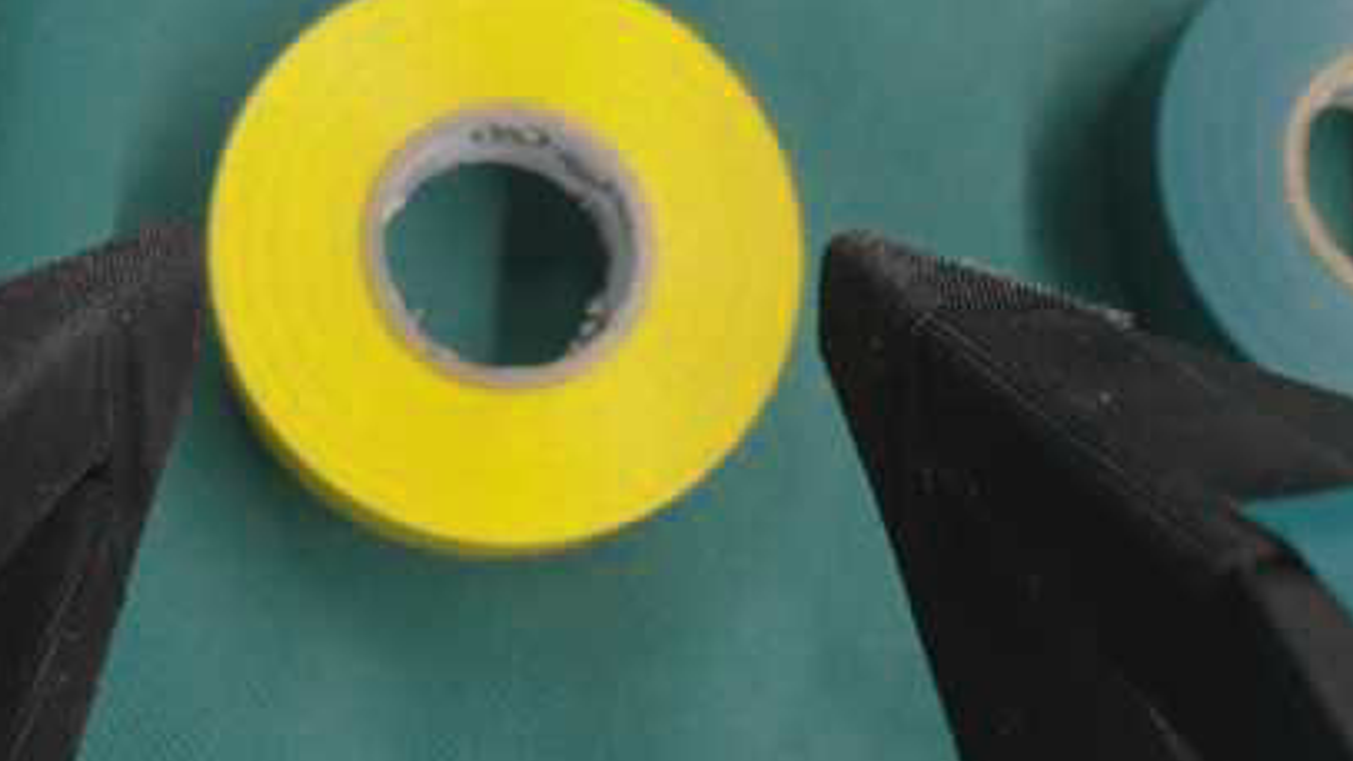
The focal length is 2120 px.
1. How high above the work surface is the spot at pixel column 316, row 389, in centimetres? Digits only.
1.8
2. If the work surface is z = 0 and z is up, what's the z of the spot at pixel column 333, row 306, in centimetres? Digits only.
1.8
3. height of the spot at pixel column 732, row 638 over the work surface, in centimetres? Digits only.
0.0
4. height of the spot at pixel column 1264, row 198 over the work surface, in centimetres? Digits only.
1.9
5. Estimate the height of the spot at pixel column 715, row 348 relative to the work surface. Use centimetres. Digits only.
1.8
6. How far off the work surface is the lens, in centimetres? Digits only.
26.8
